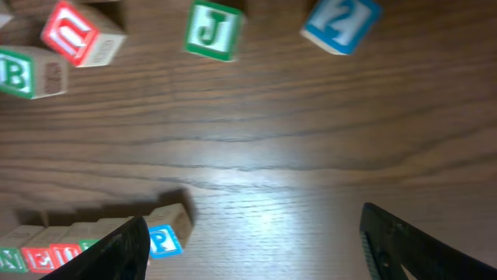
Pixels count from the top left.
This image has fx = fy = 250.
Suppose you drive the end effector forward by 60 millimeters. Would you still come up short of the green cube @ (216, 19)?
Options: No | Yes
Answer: Yes
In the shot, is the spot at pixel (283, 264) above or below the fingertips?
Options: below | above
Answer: below
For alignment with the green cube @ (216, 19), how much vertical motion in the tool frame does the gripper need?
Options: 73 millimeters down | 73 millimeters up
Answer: 73 millimeters up
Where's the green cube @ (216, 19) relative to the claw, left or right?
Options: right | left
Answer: left
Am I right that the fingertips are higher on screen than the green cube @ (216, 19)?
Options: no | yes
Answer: no
